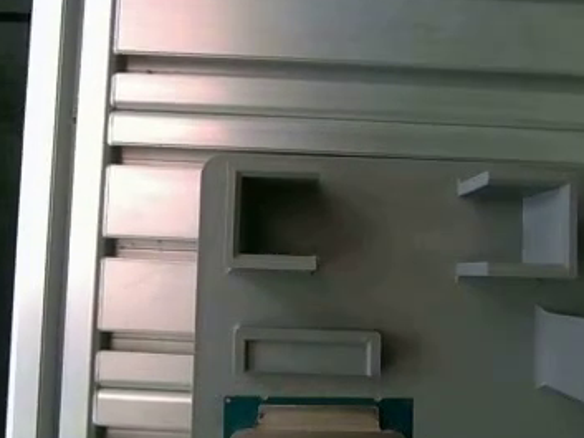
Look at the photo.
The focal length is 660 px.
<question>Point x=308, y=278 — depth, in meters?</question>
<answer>0.273 meters</answer>
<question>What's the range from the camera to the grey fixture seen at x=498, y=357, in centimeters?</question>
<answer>27.2 centimeters</answer>
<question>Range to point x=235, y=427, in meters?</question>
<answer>0.163 meters</answer>
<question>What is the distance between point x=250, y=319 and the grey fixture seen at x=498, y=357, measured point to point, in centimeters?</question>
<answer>10.4 centimeters</answer>
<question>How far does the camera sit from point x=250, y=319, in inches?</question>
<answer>10.7 inches</answer>
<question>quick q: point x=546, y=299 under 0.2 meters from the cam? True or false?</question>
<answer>false</answer>
